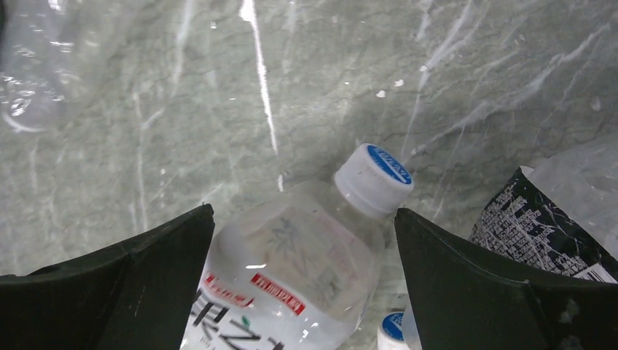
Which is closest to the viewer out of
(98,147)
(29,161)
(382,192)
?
(382,192)

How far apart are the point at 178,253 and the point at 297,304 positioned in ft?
0.18

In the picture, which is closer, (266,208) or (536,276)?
(536,276)

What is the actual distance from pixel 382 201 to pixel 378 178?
1.0 centimetres

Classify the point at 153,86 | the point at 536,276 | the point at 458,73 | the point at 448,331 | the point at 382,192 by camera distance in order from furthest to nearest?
1. the point at 153,86
2. the point at 458,73
3. the point at 382,192
4. the point at 448,331
5. the point at 536,276

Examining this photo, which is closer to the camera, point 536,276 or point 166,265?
point 536,276

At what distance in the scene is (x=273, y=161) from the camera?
204mm

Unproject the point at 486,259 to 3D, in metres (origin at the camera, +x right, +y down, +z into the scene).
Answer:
(0.046, 0.023, 0.084)

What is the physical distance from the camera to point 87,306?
6.9 centimetres

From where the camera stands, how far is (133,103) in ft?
0.77

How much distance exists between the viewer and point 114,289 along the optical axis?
7.8cm

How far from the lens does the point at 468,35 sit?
147mm

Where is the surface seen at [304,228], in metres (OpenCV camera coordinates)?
(-0.005, 0.024, 0.139)

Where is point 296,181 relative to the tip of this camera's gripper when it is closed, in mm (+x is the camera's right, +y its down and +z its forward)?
(-6, -13, 54)

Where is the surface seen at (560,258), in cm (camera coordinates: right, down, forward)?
(8.6, 3.0, 10.9)

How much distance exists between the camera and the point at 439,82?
15.7 centimetres

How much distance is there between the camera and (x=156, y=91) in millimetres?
222

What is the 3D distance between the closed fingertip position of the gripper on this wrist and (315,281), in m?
0.03

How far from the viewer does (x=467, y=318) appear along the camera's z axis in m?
0.08

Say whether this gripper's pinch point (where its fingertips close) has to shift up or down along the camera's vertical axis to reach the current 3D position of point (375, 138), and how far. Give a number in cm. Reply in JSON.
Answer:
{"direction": "up", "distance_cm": 3.8}

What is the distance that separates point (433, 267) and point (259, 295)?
3.03 inches

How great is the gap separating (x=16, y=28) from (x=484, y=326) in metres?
0.37

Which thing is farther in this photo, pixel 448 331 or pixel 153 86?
pixel 153 86

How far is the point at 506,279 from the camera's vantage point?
0.07 metres

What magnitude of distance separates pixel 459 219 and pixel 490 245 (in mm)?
42

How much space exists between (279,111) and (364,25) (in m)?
0.07

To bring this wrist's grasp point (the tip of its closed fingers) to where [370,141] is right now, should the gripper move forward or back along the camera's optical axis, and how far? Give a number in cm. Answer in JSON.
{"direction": "forward", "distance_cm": 2.9}
